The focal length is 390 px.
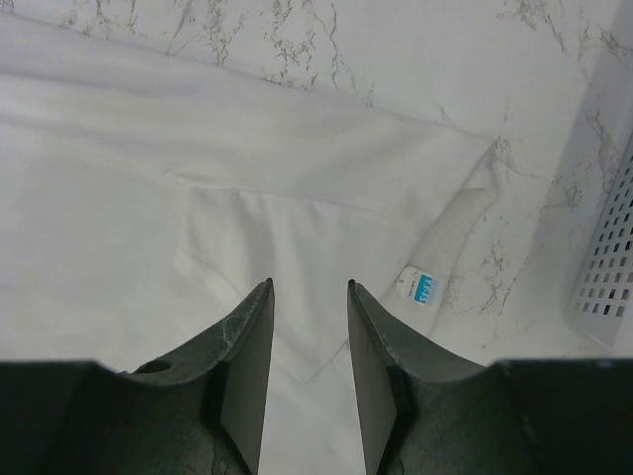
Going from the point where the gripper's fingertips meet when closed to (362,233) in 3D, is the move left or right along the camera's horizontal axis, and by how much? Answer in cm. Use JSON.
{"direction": "right", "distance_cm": 3.9}

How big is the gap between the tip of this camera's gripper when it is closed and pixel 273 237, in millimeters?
156

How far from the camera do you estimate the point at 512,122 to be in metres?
0.302

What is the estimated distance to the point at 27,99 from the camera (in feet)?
1.004

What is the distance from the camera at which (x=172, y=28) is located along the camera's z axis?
308 millimetres

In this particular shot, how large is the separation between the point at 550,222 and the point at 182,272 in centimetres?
29.0

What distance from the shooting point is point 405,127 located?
0.995 ft

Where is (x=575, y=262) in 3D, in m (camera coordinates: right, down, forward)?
(0.202, 0.019, 0.298)

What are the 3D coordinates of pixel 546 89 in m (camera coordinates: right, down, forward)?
(0.183, -0.118, 0.303)

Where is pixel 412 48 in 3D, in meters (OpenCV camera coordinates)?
(0.078, -0.150, 0.305)

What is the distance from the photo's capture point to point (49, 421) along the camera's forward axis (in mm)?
31

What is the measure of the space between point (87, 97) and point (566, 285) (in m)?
0.405

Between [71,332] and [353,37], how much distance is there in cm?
32.2

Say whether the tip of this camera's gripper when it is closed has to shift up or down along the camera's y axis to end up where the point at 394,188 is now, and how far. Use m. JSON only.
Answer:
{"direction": "up", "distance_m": 0.060}

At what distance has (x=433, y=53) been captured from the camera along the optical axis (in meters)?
0.305

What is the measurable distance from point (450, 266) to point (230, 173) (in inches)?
7.31

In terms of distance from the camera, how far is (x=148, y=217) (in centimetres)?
30.2

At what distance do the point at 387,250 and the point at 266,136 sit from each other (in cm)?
13.0

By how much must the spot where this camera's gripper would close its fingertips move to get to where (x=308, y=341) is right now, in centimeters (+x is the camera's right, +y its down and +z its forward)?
(-0.3, 5.9, 14.8)

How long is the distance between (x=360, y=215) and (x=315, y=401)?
147 mm

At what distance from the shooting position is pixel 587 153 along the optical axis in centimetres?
30.1

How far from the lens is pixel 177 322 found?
0.300 metres
